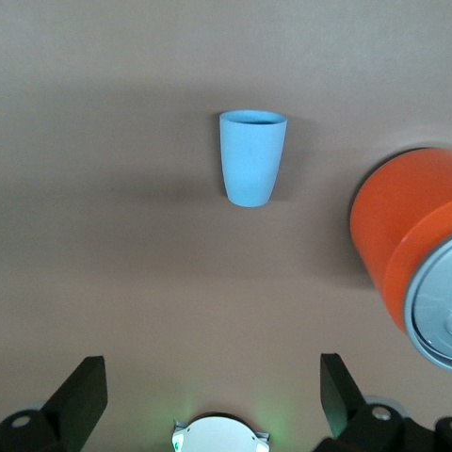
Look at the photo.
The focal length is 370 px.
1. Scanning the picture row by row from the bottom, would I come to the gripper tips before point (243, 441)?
No.
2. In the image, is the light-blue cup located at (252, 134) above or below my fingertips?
Above.
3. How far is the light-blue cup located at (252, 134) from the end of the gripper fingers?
0.293 meters.
